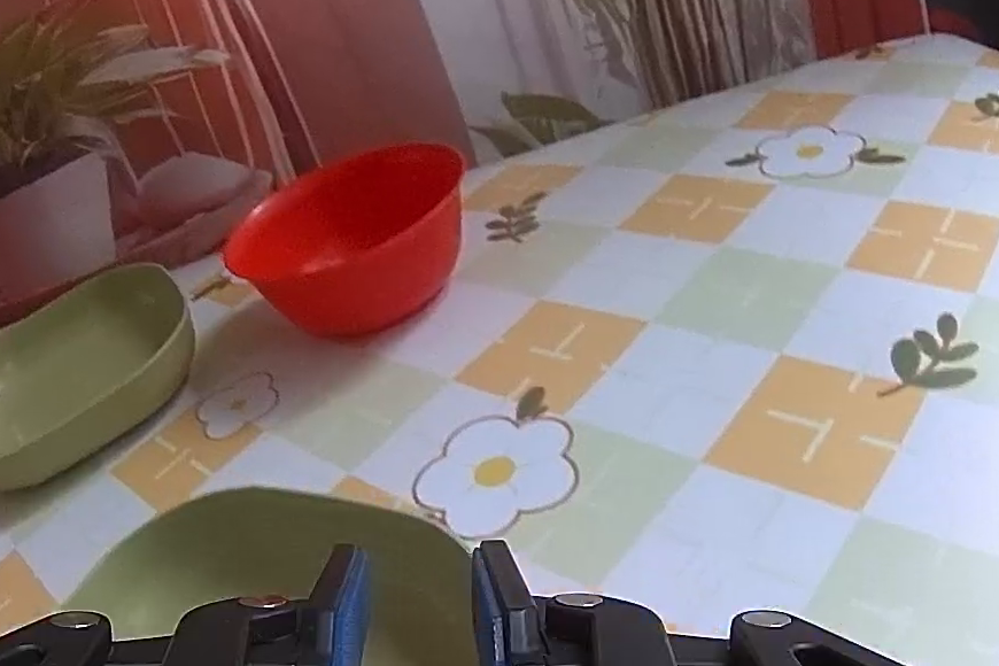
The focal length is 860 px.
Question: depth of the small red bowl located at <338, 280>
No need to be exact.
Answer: Depth: 34 centimeters.

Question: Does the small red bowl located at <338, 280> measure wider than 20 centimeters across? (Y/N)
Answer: N

